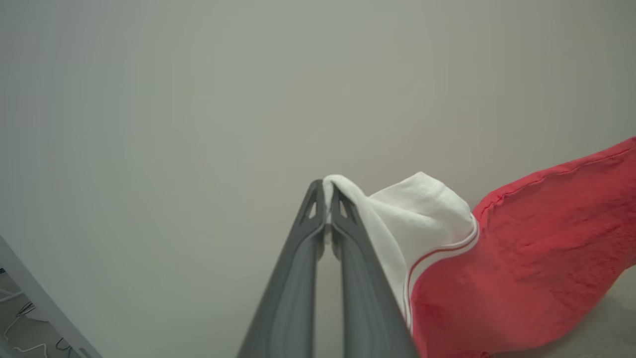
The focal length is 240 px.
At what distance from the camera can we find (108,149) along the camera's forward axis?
31.4 centimetres

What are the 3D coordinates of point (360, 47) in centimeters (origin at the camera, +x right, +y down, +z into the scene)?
(6.2, -18.0, 35.5)

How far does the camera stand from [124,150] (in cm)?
31.8

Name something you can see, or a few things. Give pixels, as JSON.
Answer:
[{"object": "white sleeve", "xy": [422, 213]}, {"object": "garment", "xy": [526, 279]}]

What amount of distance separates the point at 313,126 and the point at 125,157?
262 mm

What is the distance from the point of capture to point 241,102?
1.097ft

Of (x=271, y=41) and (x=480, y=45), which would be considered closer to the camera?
(x=271, y=41)

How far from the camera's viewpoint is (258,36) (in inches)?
12.87

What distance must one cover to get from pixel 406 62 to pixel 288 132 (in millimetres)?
209

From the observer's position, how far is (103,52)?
29.7 cm

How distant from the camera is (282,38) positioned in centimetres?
33.4

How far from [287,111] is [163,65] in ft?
0.560

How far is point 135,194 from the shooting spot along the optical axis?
33.6cm

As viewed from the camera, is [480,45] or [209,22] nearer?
[209,22]

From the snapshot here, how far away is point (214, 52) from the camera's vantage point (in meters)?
0.318

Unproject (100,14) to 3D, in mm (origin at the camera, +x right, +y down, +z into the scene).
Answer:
(-278, -198, 291)

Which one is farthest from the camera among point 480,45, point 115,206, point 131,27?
point 480,45

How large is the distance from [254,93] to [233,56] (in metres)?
0.054
